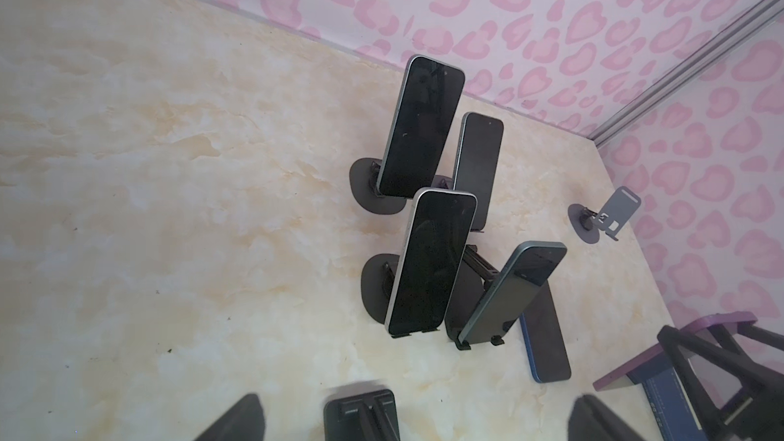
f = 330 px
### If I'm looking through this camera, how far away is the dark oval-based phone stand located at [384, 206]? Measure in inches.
17.3 inches

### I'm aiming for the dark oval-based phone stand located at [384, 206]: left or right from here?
left

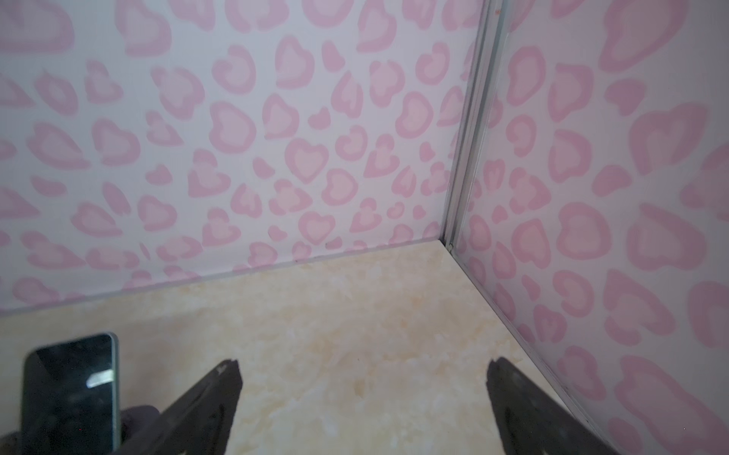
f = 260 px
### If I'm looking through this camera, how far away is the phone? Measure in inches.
9.4 inches

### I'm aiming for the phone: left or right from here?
left

